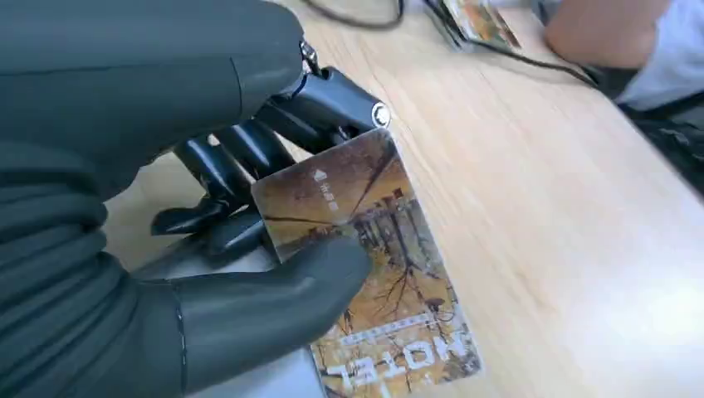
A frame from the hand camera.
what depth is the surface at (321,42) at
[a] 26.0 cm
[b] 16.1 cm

a

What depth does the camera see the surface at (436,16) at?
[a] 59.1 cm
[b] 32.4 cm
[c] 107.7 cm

b

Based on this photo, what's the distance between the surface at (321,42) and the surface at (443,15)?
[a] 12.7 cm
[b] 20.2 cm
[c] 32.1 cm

a

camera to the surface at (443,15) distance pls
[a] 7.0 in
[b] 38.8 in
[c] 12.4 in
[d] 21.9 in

c

